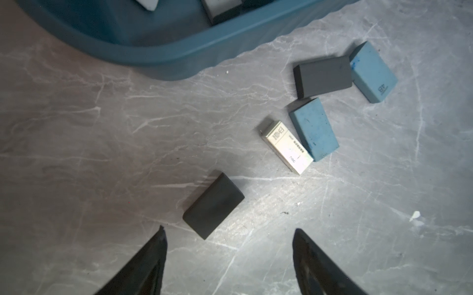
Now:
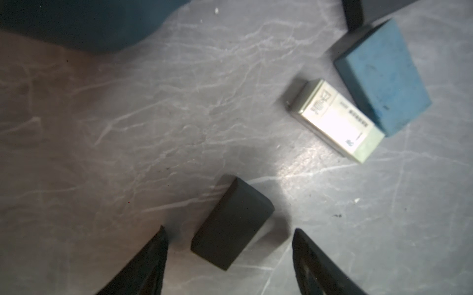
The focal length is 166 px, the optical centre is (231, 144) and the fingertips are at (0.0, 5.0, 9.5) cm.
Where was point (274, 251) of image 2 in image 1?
[240, 234]
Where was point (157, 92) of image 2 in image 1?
[183, 108]
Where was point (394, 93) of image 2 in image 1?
[319, 136]
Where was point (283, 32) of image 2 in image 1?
[263, 91]
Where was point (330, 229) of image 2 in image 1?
[280, 222]
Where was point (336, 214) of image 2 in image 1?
[285, 212]
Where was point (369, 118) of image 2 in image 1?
[305, 148]
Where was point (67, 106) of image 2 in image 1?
[122, 104]
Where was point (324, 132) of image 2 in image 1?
[279, 151]
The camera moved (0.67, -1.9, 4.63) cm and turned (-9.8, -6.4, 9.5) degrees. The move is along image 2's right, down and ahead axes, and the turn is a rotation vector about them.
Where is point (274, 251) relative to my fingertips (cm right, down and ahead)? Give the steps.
Match in image 1: (240, 234)
Lens distortion: small
Without the rotation = (240, 234) rotated by (9.8, 6.4, -9.5) degrees = (269, 197)
Disparity in y = 197 − 251 = -54 px
Pixels from centre = 197 − 144 = 53 px
Depth = (focal length × move down − pixels from centre × move ahead) ÷ disparity = (166 × (-1.9) − 53 × 4.63) ÷ (-54) = (-315.4 − 245.39) ÷ (-54) = -560.79 ÷ (-54) = 10.4 cm
Right of the camera ≈ 2.7 cm
Down from the camera ≈ 6.3 cm
From the fingertips = (right, down, depth) − fingertips = (2.7, 6.3, 10.4) − (0.0, 5.0, 9.5) = (2.7, 1.3, 0.9) cm
Between the fingers? maybe
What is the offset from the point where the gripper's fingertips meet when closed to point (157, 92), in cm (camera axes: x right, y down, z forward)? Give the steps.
Match in image 1: (183, 108)
Lens distortion: small
Without the rotation = (183, 108) rotated by (9.8, 6.4, -9.5) degrees = (193, 86)
Disparity in x = 193 − 157 = 36 px
Pixels from centre = 193 − 231 = -38 px
Depth = (focal length × move right − pixels from centre × move ahead) ÷ disparity = (166 × 0.67 − (-38) × 4.63) ÷ 36 = (111.22 − (-175.94)) ÷ 36 = 287.16 ÷ 36 = 8.0 cm
Right of the camera = (x − centre x) × depth ÷ focal length = (157 − 231) × 8.0 ÷ 166 = -3.6 cm
Down from the camera = (y − centre y) × depth ÷ focal length = (92 − 144) × 8.0 ÷ 166 = -2.5 cm
From the fingertips = (right, down, depth) − fingertips = (-3.6, -2.5, 8.0) − (0.0, 5.0, 9.5) = (-3.6, -7.5, -1.5) cm
Between the fingers? no
